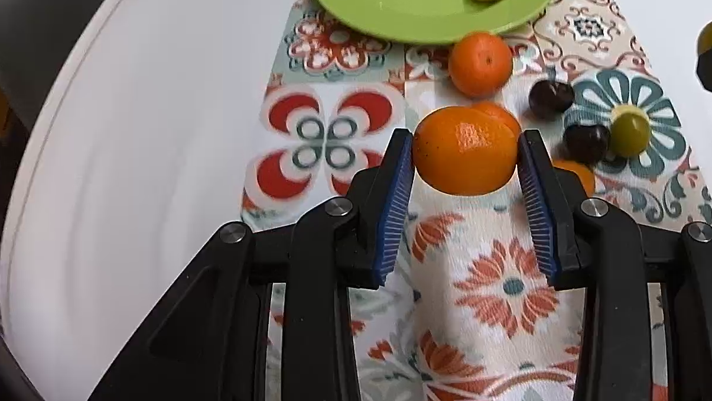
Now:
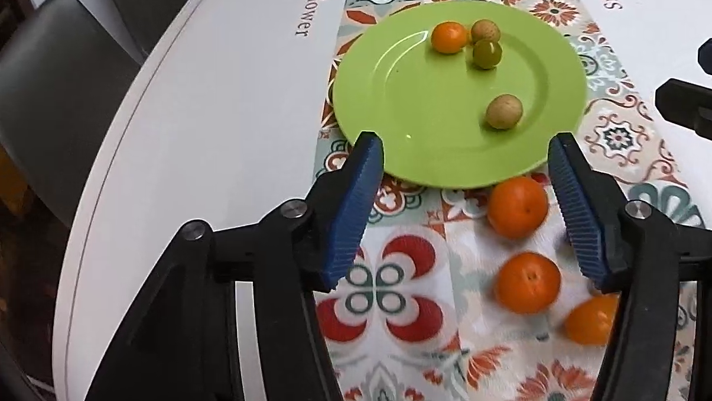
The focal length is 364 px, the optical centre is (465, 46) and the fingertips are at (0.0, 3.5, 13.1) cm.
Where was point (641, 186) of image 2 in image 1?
[610, 71]
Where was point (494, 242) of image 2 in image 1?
[454, 101]
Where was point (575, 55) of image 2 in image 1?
out of view
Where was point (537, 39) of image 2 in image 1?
out of view
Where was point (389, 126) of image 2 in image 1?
out of view
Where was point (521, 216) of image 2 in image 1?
[482, 66]
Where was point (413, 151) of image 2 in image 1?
[383, 14]
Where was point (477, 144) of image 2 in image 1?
[445, 12]
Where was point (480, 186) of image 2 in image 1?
[444, 42]
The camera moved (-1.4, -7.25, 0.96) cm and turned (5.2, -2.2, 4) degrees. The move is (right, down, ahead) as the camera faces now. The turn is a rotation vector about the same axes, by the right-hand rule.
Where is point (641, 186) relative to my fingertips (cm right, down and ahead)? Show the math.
Match in image 1: (610, 71)
Lens distortion: too large to triangulate
Depth by eye: about 24.0 cm
Right of the camera: about 13.4 cm
Down from the camera: about 10.6 cm
Offset = (right, down, depth) - fingertips = (13.4, 10.6, 24.0) - (0.0, 3.5, 13.1) = (13.4, 7.1, 10.9) cm
Between the fingers? no
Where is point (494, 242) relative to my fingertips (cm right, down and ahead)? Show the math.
Match in image 1: (454, 101)
Lens distortion: too large to triangulate
Depth by eye: about 21.5 cm
Right of the camera: about 1.9 cm
Down from the camera: about 12.9 cm
Offset = (right, down, depth) - fingertips = (1.9, 12.9, 21.5) - (0.0, 3.5, 13.1) = (1.9, 9.4, 8.4) cm
Between the fingers? no
